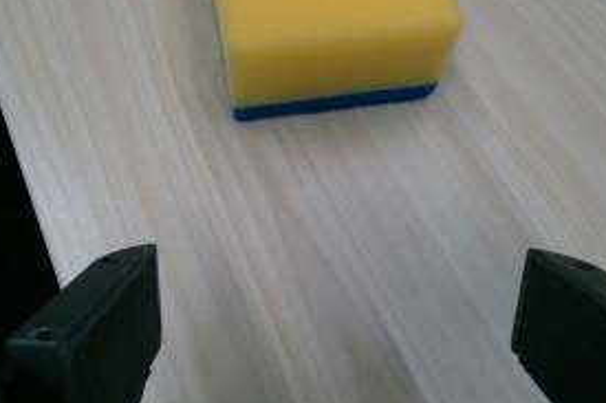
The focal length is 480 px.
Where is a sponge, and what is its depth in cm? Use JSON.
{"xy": [338, 38], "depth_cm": 13.2}
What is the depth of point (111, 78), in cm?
16.4
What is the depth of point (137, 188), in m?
0.149
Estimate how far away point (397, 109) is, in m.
0.164
